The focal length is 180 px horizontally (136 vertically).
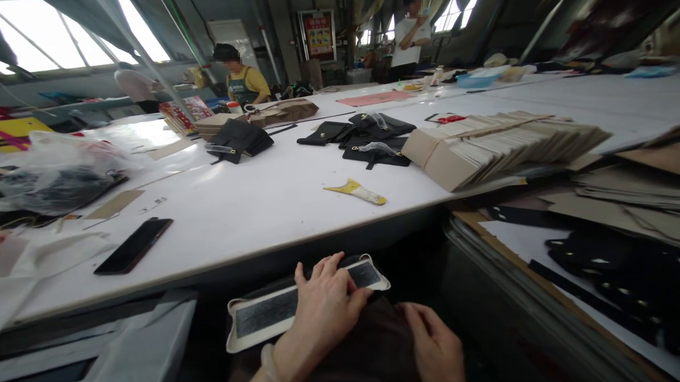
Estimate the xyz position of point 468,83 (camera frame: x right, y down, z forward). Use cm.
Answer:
(96.8, -109.4, 134.4)

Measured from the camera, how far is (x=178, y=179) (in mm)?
589

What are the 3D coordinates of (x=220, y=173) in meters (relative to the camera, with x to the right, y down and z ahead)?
(-0.461, -0.092, 0.621)

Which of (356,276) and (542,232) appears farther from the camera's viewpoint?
(542,232)

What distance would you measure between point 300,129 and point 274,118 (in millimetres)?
256

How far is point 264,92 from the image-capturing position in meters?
1.537

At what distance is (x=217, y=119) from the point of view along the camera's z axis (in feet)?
2.422

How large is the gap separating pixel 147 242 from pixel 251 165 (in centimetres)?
41.3

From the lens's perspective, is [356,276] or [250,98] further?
[250,98]

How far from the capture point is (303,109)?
38.17 inches

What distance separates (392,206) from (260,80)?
78.90 inches

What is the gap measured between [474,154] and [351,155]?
34.3 cm

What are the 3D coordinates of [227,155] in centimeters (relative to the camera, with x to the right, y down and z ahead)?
(-44.9, -18.6, 64.1)

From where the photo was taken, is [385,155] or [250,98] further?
[250,98]

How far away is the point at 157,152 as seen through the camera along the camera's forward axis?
75.3 centimetres

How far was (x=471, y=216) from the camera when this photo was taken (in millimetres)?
538

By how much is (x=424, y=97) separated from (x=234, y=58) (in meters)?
1.653

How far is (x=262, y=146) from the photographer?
699 millimetres

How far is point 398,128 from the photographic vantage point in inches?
30.12

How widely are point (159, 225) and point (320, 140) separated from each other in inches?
25.88

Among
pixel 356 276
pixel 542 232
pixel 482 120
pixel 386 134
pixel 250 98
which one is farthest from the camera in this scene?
pixel 250 98

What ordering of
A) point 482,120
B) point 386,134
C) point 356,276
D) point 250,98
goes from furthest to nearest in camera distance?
point 250,98 → point 386,134 → point 482,120 → point 356,276

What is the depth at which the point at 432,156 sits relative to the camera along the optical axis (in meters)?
0.500
